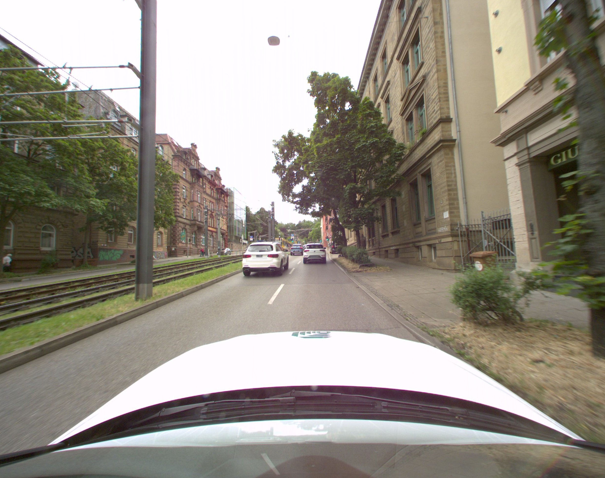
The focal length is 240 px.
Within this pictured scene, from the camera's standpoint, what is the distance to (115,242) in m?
28.5

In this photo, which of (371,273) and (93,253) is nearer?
(371,273)

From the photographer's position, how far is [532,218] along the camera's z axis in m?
5.71

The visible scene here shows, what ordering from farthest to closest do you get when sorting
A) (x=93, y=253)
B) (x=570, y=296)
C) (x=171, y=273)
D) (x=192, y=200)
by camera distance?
(x=192, y=200) > (x=93, y=253) > (x=171, y=273) > (x=570, y=296)

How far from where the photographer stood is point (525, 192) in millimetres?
5821

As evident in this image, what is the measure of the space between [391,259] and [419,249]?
3.85 meters

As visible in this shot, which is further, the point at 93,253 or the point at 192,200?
the point at 192,200

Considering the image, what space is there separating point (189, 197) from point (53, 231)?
1004 inches

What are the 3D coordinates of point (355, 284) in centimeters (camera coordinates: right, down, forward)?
(192, 165, 855)

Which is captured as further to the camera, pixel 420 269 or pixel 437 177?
pixel 420 269

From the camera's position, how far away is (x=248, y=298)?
677cm

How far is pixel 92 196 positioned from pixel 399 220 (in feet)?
72.5

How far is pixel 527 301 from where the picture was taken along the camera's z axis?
3488mm

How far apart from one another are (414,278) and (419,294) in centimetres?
241

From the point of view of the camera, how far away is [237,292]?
25.2 feet

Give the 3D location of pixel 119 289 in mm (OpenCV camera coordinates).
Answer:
(-6723, 1837, 8883)

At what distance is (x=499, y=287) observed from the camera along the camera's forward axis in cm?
311

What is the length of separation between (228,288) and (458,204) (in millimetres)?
9246

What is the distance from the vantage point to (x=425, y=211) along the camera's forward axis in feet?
37.2

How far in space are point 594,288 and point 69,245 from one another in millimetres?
32642

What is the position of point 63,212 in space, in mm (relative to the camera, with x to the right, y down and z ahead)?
(-22125, -2404, 22664)

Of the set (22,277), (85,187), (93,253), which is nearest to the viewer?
(22,277)

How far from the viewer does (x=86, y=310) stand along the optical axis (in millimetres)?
5682
